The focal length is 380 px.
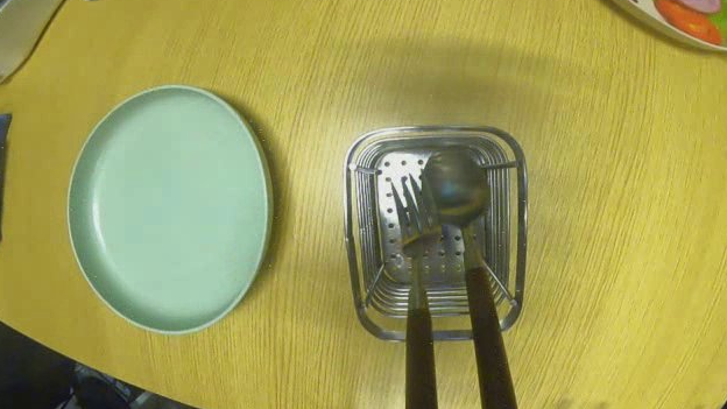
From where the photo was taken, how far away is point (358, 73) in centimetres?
25.9

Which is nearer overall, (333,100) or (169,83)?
(333,100)

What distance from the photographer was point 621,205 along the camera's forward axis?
0.741 feet

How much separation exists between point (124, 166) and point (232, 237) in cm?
13.5

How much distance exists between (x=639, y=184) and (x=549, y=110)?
0.088 m

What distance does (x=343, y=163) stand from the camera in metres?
0.262

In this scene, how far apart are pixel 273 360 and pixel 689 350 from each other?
35.8 centimetres

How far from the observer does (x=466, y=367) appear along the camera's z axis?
0.829 ft

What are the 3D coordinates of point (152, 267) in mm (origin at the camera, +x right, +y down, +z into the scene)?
(-184, 48, 292)

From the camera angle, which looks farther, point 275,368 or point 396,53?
point 275,368

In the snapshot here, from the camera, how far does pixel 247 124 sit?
0.249 meters

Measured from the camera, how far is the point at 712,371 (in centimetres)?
20.5

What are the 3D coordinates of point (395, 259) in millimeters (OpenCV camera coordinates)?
(20, 39, 238)

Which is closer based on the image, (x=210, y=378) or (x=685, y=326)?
(x=685, y=326)

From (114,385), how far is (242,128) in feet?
3.504

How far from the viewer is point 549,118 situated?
0.235 meters

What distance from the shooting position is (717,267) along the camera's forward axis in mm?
207
